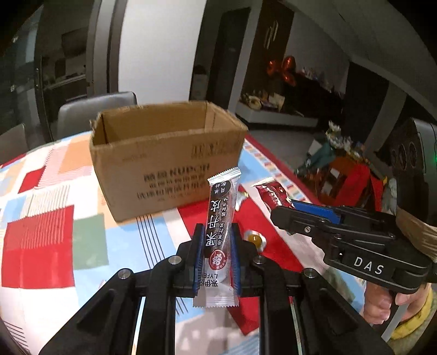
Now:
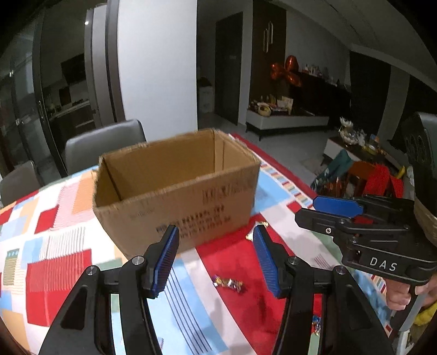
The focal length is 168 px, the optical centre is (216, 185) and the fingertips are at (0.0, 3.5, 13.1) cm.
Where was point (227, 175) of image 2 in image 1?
[216, 134]
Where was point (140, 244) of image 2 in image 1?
[127, 192]
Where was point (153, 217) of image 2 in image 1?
[143, 163]
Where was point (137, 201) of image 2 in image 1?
[132, 143]
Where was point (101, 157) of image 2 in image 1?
[99, 113]
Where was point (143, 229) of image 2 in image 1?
[133, 175]
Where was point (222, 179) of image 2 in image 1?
[211, 136]
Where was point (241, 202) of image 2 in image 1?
[226, 165]
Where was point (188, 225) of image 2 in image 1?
[174, 179]
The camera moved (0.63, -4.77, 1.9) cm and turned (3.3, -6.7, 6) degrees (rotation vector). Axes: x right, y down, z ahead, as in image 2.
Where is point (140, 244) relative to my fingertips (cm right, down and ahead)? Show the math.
Same point in image 1: (127, 192)
Lens distortion: too large to triangulate
Depth ~ 21.4 cm
Right of the camera ~ -11.0 cm
Down from the camera ~ 8.4 cm
Offset = (right, down, depth) - fingertips = (-11.0, 8.4, 21.4) - (0.0, 3.5, 13.1) = (-11.0, 4.9, 8.3) cm
Is that point where the fingertips would close? no
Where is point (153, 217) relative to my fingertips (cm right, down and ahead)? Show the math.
Same point in image 1: (143, 163)
Lens distortion: too large to triangulate
Depth ~ 19.5 cm
Right of the camera ~ -7.8 cm
Down from the camera ~ 3.9 cm
Offset = (right, down, depth) - fingertips = (-7.8, 3.9, 19.5) - (0.0, 3.5, 13.1) = (-7.8, 0.4, 6.4) cm
Is that point where the fingertips would close? no
